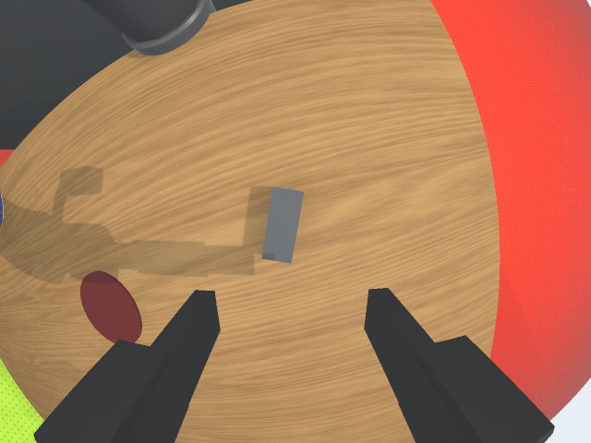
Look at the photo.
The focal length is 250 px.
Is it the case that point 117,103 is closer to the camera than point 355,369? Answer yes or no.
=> Yes
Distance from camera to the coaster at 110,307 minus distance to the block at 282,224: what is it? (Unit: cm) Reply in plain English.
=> The depth gap between the block at 282,224 and the farther coaster at 110,307 is 2.8 cm.
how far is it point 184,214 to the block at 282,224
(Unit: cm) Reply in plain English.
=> The distance separating point 184,214 and the block at 282,224 is roughly 8.6 cm.
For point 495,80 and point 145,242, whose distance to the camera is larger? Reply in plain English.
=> Looking at point 495,80 and point 145,242, the one further back is point 495,80.
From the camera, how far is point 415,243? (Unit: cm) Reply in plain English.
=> The depth of point 415,243 is 19.8 cm.
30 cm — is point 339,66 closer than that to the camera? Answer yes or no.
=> Yes
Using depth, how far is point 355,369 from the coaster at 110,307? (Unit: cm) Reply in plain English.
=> Between point 355,369 and the coaster at 110,307, the distance is 26.8 cm.
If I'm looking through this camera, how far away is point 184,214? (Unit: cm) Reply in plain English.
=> Point 184,214 is at a depth of 19.2 cm.
